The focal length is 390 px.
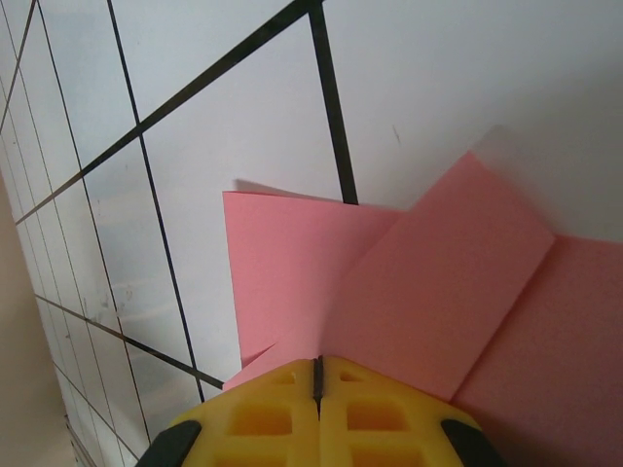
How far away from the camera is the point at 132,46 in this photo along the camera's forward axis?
5.36 inches

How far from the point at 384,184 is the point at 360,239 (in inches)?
0.50

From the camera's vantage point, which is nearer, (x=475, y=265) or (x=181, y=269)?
(x=475, y=265)

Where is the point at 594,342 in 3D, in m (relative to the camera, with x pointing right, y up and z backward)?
(0.039, -0.014, -0.052)

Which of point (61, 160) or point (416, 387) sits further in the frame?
point (61, 160)

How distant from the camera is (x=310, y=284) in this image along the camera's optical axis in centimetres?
9.1

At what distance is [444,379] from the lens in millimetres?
70

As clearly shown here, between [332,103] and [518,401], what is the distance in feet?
0.204

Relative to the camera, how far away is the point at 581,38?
46 millimetres

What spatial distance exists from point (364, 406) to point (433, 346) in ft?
0.055

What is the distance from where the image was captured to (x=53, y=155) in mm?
264

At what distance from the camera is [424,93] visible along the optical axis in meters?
0.062

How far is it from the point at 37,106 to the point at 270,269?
0.269 metres

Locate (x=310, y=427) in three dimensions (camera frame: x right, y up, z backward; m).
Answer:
(0.000, -0.030, -0.061)

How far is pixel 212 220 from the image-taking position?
0.396 feet

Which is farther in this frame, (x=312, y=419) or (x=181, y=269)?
(x=181, y=269)

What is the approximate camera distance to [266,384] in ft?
0.248

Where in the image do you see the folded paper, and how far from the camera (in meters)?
(389, 282), 0.075 meters
